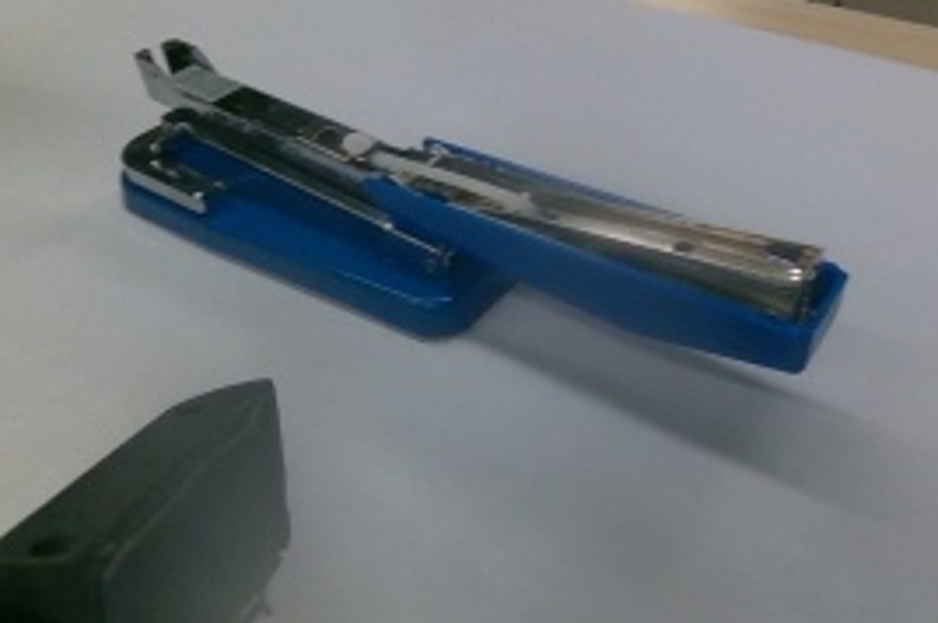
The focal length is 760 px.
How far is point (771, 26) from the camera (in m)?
0.379
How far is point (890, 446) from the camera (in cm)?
16.5
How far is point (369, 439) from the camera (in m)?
0.169
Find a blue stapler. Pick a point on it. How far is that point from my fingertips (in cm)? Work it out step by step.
Where the fingertips would meet: pixel (619, 403), depth ≈ 11.2 cm
Blue stapler: pixel (407, 229), depth ≈ 19.1 cm
Ahead = object depth - fingertip depth = 19.1 - 11.2 = 7.9 cm
Right of the fingertips ≈ -4.7 cm
Down from the fingertips ≈ -3.9 cm
Total distance = √(ahead² + right² + down²) = √(7.9² + (-4.7)² + (-3.9)²) = 10.0 cm
